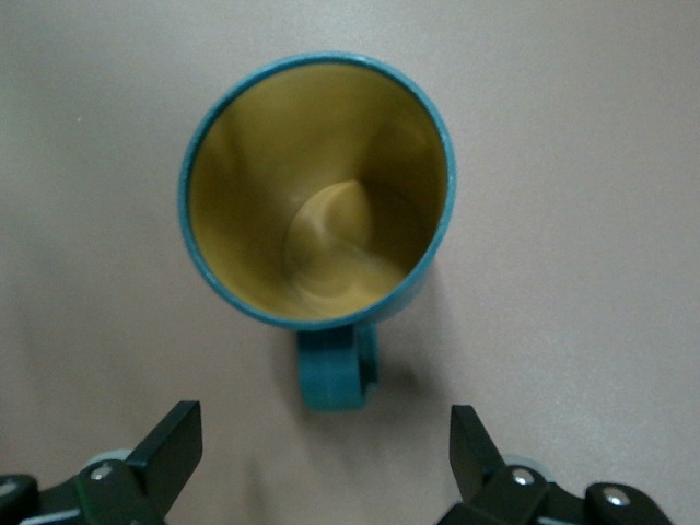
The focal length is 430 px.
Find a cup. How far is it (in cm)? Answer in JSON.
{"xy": [317, 191], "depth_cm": 21.5}
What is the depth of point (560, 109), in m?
0.21
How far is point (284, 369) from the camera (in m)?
0.21
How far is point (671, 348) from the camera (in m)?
0.18
